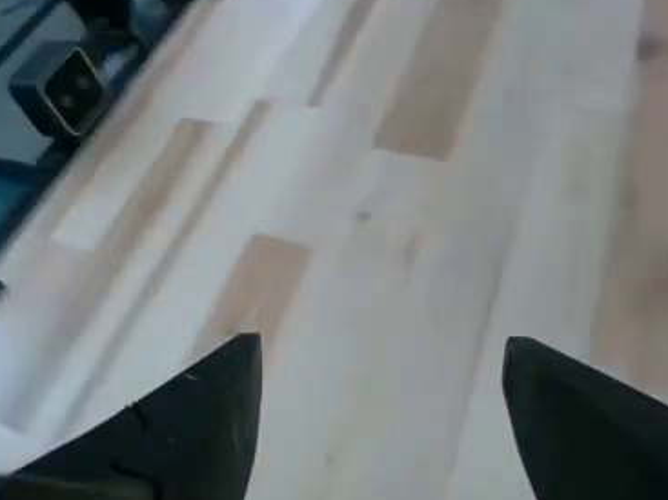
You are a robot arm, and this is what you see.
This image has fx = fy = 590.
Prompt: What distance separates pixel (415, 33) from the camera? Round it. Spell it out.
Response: Sixteen inches

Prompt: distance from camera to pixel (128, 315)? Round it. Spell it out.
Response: Twelve inches

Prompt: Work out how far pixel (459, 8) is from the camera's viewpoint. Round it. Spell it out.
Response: Sixteen inches

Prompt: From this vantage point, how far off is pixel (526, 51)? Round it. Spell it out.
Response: Fifteen inches

